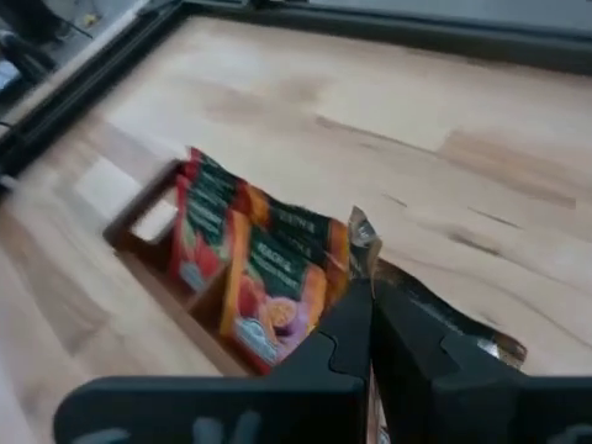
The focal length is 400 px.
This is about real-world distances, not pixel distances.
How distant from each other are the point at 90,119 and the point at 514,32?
46.6 centimetres

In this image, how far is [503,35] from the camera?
0.918 ft

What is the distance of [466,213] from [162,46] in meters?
0.470

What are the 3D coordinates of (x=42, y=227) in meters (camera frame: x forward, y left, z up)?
(0.414, 0.248, -0.006)

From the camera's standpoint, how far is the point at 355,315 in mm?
81

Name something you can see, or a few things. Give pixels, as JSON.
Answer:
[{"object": "crinkled foil sachet", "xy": [359, 237]}]

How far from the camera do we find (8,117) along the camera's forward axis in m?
0.578

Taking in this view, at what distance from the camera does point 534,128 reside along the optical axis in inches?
9.65

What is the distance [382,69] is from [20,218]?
0.395 metres

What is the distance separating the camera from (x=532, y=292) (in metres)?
0.195

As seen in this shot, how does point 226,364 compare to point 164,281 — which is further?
point 164,281

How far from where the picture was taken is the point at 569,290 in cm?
18.9

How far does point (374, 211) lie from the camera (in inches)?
10.36

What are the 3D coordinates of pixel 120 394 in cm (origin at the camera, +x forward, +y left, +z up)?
(3.7, 1.6, -1.5)

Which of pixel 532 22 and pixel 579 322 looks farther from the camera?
pixel 532 22

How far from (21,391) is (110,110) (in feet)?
1.052

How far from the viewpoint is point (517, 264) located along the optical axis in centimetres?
20.6
